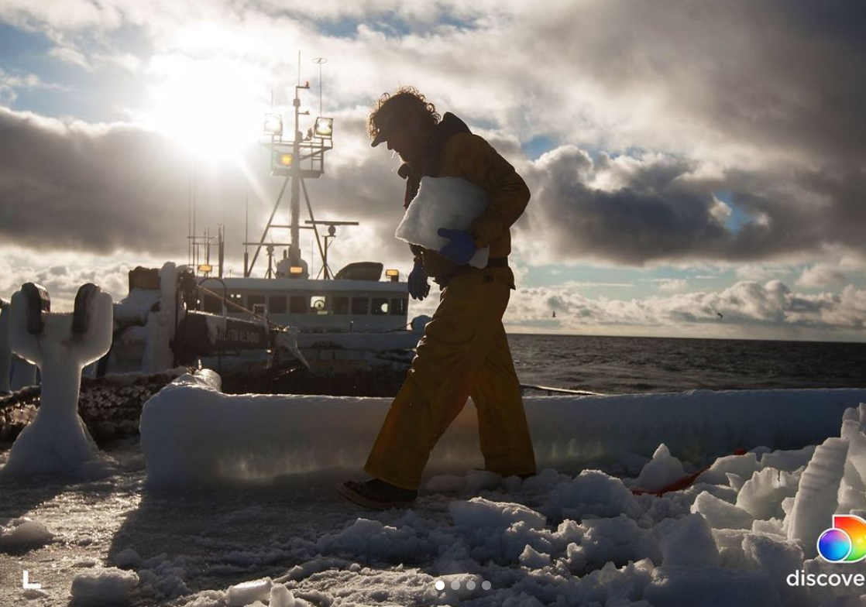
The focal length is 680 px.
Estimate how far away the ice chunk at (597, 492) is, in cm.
234.2
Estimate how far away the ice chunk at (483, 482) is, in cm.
293.4
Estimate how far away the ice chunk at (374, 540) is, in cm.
194.3
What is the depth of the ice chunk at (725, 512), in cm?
185.0
